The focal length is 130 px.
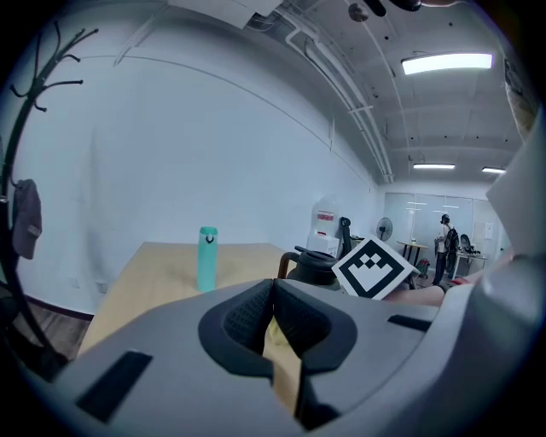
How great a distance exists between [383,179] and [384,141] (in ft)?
6.40

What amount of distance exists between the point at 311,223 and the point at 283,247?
541 mm

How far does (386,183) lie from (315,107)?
4.42 metres

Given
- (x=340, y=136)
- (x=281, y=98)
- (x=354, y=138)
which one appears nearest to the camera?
(x=281, y=98)

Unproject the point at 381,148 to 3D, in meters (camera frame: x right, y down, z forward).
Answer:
(2.519, -1.578, 2.320)

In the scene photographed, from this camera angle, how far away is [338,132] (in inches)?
80.08

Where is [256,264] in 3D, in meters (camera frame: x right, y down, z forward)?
(-0.101, 0.274, 0.712)

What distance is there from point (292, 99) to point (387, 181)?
473.9cm

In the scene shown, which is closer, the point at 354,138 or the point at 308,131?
the point at 308,131

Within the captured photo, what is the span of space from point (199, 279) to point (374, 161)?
5.14m

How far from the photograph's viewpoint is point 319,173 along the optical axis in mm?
1715

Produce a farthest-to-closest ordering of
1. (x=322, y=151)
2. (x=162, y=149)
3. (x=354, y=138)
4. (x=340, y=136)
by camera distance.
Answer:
1. (x=354, y=138)
2. (x=340, y=136)
3. (x=322, y=151)
4. (x=162, y=149)

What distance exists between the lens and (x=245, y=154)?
41.64 inches

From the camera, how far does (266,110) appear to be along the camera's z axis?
1128 millimetres

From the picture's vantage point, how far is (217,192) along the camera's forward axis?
0.95 m

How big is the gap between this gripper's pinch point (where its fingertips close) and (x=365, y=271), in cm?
9.0

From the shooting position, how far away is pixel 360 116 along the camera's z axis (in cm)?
166.2

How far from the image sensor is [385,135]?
247.9cm

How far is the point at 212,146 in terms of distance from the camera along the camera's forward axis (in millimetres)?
882

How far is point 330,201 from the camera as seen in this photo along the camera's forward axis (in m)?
1.55

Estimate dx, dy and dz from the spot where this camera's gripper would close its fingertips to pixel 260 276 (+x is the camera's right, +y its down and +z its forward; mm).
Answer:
(-72, 231, 472)

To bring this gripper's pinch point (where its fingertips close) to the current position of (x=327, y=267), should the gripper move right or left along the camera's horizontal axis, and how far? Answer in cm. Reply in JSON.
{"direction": "right", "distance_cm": 10.6}

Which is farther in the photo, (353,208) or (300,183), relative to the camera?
(353,208)

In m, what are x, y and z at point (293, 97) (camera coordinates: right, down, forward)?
(0.245, -1.537, 1.327)

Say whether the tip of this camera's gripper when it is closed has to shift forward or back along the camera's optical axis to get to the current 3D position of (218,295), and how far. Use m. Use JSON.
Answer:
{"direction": "back", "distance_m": 0.034}

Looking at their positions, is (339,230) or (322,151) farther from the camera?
(339,230)

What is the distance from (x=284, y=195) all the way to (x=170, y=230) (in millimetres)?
1077
